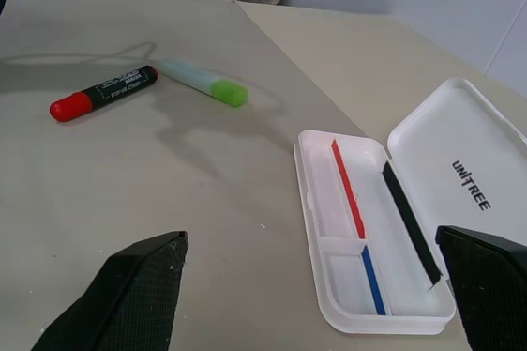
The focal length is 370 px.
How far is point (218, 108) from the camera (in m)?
0.371
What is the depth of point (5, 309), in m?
0.189
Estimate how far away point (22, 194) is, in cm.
24.2
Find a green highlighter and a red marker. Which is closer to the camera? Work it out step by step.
Green highlighter: pixel (204, 81), depth ≈ 37.3 cm
Red marker: pixel (103, 92), depth ≈ 32.4 cm
Compare the depths: 32.4 < 37.3
Answer: red marker
